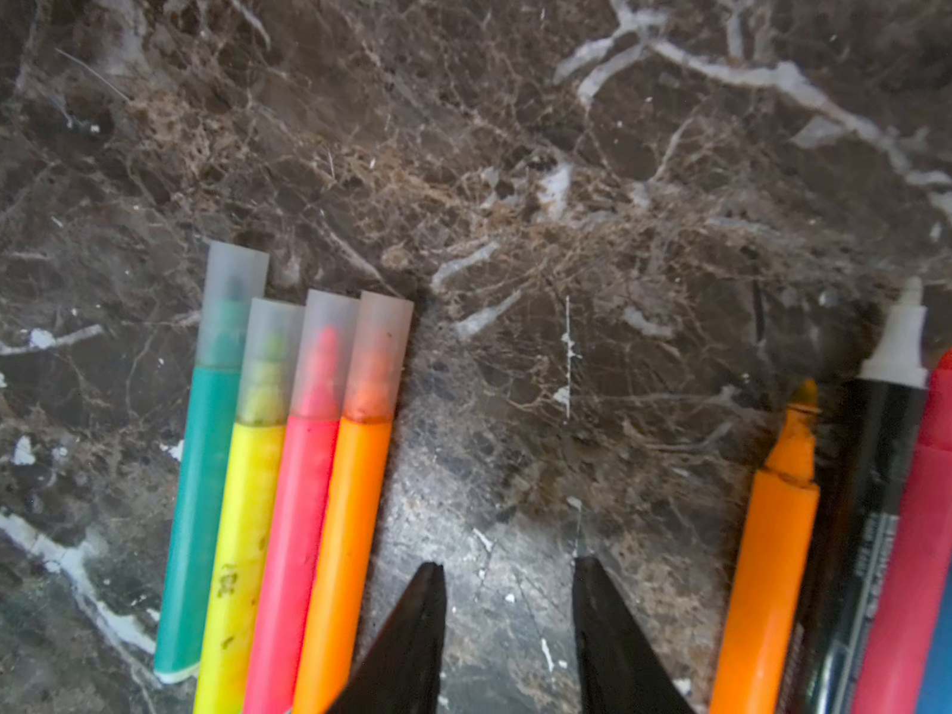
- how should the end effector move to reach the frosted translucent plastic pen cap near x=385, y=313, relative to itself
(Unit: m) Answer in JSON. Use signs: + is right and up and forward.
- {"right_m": -0.036, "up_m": 0.046, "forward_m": 0.045}
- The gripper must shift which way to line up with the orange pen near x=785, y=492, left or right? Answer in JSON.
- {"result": "right"}
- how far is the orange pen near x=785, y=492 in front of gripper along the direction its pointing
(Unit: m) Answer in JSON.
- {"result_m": 0.019}
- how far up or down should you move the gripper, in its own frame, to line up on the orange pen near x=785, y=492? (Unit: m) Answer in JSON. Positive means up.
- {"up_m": 0.009}
